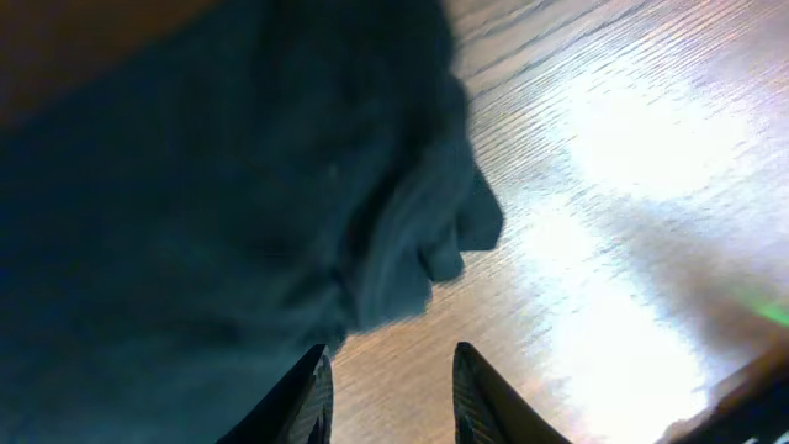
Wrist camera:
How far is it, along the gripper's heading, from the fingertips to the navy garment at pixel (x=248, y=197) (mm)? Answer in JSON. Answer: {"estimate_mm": 72}
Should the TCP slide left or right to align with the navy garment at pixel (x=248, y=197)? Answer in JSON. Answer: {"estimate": "left"}
